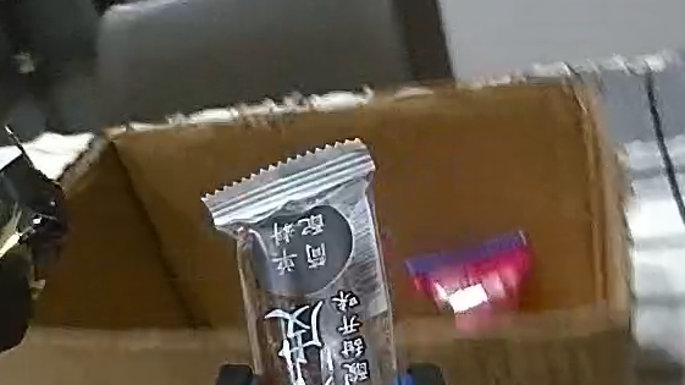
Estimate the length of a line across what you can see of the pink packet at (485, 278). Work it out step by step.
True span ≈ 5.3 cm
Endpoints: (421, 295), (531, 266)
Apparent span = √((531 − 421)² + (295 − 266)²) = 114 px
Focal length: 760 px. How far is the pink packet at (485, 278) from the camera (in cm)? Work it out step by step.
Depth = focal length × true span ÷ apparent span = 760 × 5.3 ÷ 114 = 35.3 cm
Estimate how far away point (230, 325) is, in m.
0.414
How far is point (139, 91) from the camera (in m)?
0.810
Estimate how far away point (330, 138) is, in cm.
33.1
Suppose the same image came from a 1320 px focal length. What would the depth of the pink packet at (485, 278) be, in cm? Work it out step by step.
Depth = focal length × true span ÷ apparent span = 1320 × 5.3 ÷ 114 = 61.4 cm
